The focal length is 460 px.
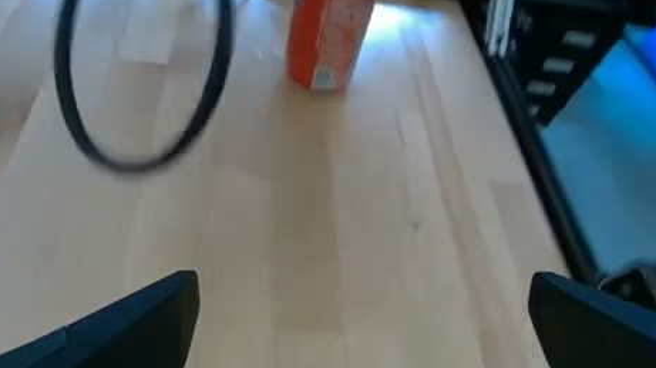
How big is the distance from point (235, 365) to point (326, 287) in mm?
79

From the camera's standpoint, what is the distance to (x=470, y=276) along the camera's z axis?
1.123 ft

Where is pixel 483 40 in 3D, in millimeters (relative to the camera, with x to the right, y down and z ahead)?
(179, -165, 542)

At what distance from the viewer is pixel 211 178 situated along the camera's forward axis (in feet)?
1.137

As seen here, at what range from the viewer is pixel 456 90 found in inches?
18.88

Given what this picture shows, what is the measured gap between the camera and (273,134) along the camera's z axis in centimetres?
38.8

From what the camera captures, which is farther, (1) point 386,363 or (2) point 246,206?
(2) point 246,206

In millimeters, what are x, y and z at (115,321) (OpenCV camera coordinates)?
(-35, 23, 75)

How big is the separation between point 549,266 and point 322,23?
0.870ft

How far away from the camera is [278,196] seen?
0.349 m

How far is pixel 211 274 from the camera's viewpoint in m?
0.299

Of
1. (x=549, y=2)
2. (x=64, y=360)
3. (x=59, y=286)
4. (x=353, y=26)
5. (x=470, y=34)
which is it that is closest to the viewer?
(x=64, y=360)

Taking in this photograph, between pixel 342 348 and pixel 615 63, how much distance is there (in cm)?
254.9

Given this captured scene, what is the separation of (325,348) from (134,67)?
0.949 ft

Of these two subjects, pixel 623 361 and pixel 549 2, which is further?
pixel 549 2

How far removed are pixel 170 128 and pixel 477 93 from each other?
0.308m

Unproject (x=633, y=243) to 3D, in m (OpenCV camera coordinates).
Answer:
(1.035, 0.203, 1.553)

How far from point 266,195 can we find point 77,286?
0.461ft

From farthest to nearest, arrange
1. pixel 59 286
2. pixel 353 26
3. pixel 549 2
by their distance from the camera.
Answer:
pixel 549 2 → pixel 353 26 → pixel 59 286

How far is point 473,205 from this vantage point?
0.387 m

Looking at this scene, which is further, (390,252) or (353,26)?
(353,26)

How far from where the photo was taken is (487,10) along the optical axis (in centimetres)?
55.9

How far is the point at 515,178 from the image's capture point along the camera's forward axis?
41.7 cm
